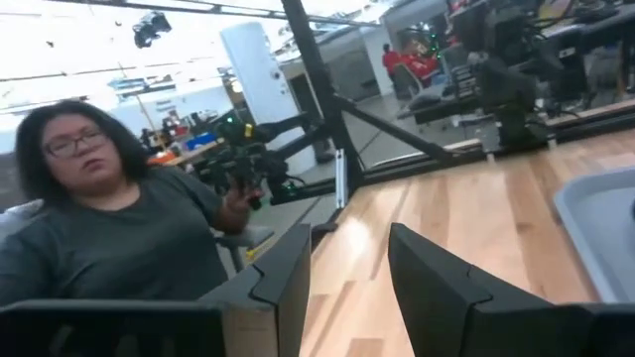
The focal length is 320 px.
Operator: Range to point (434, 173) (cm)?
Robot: 71.9
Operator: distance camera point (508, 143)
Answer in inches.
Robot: 25.7
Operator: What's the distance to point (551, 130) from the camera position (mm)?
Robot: 620
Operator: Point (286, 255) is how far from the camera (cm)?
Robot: 8.0
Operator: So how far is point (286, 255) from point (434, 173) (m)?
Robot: 0.693
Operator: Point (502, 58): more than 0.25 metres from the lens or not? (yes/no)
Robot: Yes.
